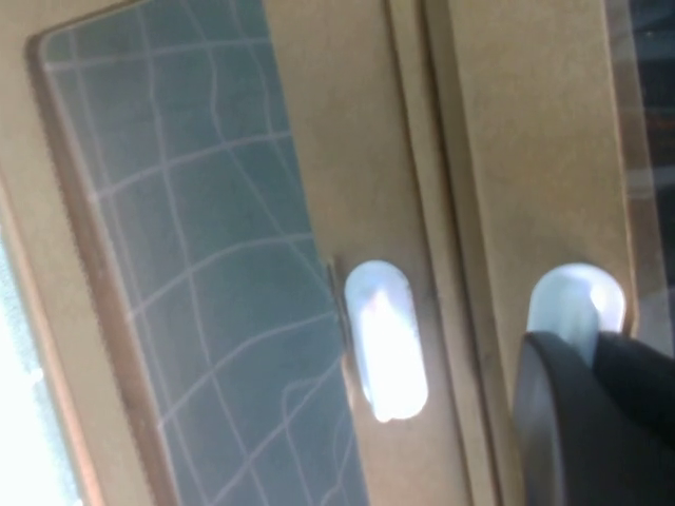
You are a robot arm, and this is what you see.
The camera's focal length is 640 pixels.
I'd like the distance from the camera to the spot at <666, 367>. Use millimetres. 94 millimetres
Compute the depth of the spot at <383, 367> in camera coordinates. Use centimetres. 12.9 centimetres
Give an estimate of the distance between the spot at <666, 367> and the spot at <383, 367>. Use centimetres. 5.2 centimetres
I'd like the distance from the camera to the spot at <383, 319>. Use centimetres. 12.5 centimetres
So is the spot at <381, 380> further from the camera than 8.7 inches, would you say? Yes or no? no
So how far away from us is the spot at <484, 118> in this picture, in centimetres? 11.0 centimetres
